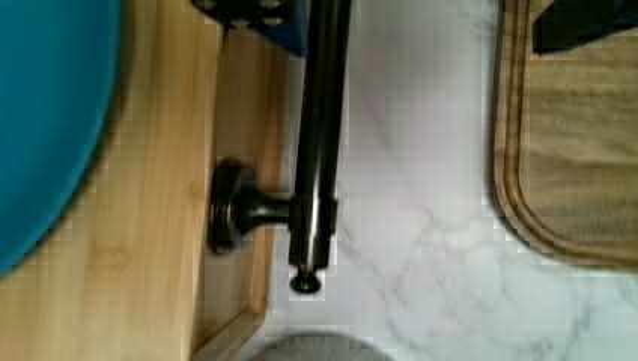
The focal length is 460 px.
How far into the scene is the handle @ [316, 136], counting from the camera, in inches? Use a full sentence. The camera sees the handle @ [316, 136] at a depth of 9.2in.
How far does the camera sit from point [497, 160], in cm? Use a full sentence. Point [497, 160] has a depth from the camera of 29.1cm.
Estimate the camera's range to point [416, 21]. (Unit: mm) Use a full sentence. Seen from the camera, point [416, 21] lies at a depth of 318mm.
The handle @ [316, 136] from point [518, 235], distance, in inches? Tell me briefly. Straight-line distance, the handle @ [316, 136] to point [518, 235]: 6.2in.
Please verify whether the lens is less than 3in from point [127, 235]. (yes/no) No.
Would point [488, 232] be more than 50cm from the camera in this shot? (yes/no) No.
